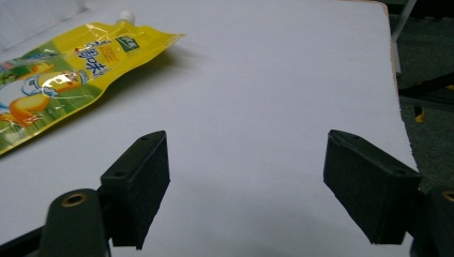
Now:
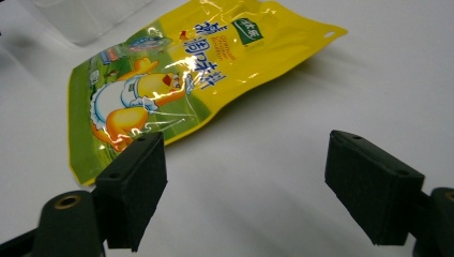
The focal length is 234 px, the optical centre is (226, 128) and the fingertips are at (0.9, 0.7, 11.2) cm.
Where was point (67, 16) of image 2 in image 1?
out of view
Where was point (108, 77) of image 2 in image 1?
[6, 79]
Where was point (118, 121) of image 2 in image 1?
[21, 105]
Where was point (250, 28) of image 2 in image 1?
[129, 41]
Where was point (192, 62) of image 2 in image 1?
[85, 63]
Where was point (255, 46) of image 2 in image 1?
[134, 52]
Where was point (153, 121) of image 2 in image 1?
[55, 103]
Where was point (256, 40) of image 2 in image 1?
[134, 48]
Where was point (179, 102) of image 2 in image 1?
[76, 89]
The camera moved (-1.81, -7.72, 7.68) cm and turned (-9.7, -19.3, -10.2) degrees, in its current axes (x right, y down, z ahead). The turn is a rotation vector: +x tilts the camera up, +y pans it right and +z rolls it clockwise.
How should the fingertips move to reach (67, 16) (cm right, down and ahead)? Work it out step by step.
In image 1: out of view, so can't triangulate
Estimated depth ~ 24.0 cm
Right of the camera ~ -16.5 cm
Down from the camera ~ -11.6 cm
From the fingertips = (right, down, depth) - fingertips = (-16.5, -11.6, 24.0) - (0.9, 0.7, 11.2) = (-17.4, -12.3, 12.8) cm
Between the fingers? no
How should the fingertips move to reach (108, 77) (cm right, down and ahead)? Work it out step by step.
In image 1: (6, 79)
Lens distortion: small
Without the rotation = (6, 79) rotated by (9.7, 19.3, 10.2) degrees = (127, 24)
Disparity in y = 24 - 77 = -53 px
Pixels from centre = 24 - 128 = -104 px
Depth = (focal length * move down - pixels from centre * move ahead) / disparity = (234 * (-7.72) - (-104) * 7.68) / (-53) = (-1806.48 - (-798.72)) / (-53) = -1007.76 / (-53) = 19.0 cm
Right of the camera = (x - centre x) * depth / focal length = (108 - 226) * 19.0 / 234 = -9.6 cm
Down from the camera = (y - centre y) * depth / focal length = (77 - 128) * 19.0 / 234 = -4.1 cm
From the fingertips = (right, down, depth) - fingertips = (-9.6, -4.1, 19.0) - (0.9, 0.7, 11.2) = (-10.5, -4.8, 7.8) cm
Between the fingers? no
